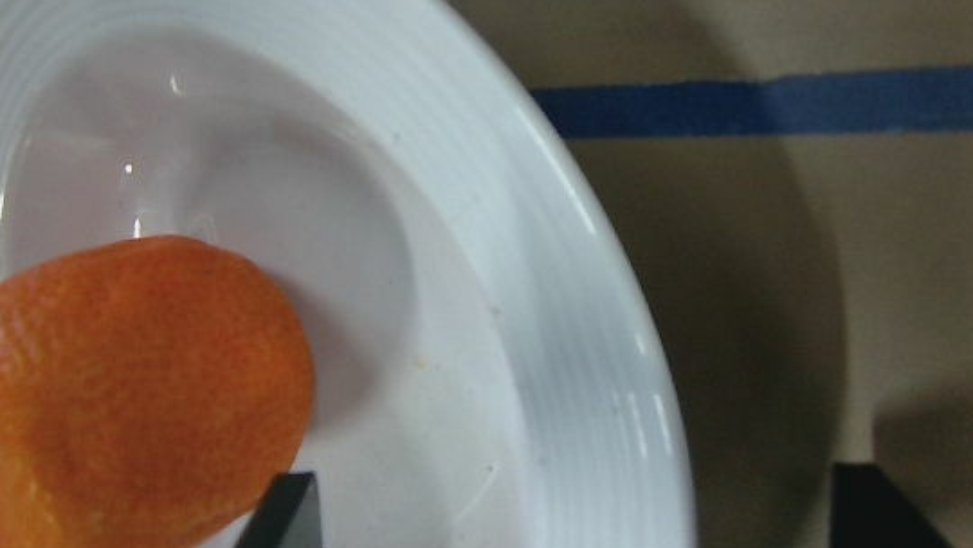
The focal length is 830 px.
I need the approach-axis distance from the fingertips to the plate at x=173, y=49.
25 mm
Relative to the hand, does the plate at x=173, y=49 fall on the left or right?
Left
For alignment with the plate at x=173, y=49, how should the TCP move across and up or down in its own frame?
Left: 83 mm, then up: 85 mm
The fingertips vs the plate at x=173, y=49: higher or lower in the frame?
Lower
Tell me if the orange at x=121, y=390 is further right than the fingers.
No
